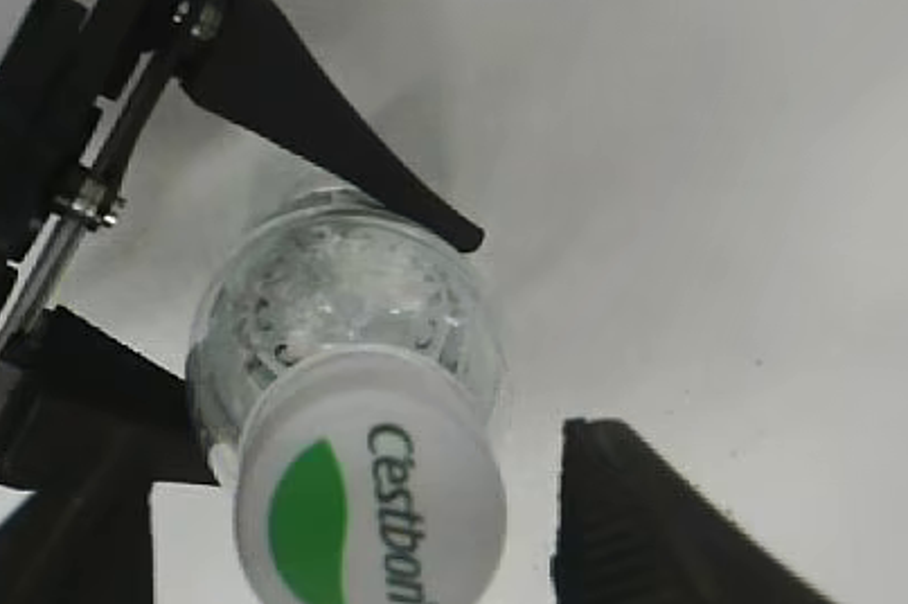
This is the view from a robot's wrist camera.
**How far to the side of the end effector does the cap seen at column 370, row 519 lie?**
Lining my fingers up with the cap seen at column 370, row 519 takes a sideways move of 0.1 cm to the right.

